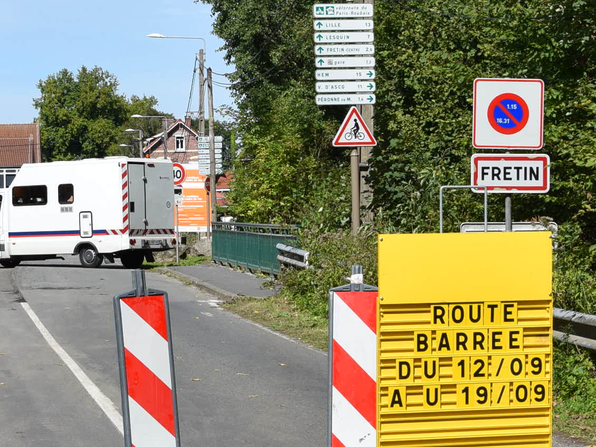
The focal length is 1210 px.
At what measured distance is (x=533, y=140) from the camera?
10.7 m

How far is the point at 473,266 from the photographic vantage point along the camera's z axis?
241 inches

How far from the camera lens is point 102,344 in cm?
1637

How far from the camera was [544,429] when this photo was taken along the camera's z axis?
20.5 feet

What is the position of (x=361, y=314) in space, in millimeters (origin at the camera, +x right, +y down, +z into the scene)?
(375, 541, 7198)

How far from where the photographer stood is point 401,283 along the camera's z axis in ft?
19.8

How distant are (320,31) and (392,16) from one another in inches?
316

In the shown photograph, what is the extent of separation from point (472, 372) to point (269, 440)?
402 cm

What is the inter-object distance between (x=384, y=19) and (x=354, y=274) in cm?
2168

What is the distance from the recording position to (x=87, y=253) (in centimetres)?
3463

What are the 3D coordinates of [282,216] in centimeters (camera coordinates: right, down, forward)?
(-49, -24, 3869)

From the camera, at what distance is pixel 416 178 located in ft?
81.3

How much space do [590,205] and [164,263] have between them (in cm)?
2498

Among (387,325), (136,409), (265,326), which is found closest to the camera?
(387,325)

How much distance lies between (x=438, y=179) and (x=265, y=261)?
924 cm

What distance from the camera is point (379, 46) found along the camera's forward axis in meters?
28.1

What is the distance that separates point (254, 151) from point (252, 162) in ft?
3.27

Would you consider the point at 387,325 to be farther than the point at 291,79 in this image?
No

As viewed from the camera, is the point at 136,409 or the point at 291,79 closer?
the point at 136,409

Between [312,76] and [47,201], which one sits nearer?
[47,201]

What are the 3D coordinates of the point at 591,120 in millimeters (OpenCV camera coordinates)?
(3578, -1257, 14812)

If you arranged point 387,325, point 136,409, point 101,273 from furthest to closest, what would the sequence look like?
point 101,273
point 136,409
point 387,325

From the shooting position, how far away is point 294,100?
41.7 meters
